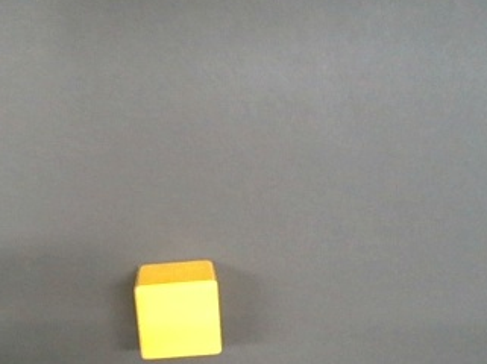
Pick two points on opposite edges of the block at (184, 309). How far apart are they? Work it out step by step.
Actual size ≈ 5.0 cm
Opposite edges: (137, 312), (219, 307)
Apparent size = √((219 − 137)² + (312 − 307)²) = 82 px
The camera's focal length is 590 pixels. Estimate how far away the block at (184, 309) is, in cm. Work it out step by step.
Distance from the camera = focal length × actual size / apparent size = 590 × 5.0 / 82 = 36.0 cm
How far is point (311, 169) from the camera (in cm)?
39.4
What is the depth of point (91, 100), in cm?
38.4
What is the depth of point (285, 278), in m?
0.411
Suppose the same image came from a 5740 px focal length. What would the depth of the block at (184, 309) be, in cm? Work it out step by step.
Distance from the camera = focal length × actual size / apparent size = 5740 × 5.0 / 82 = 350.0 cm
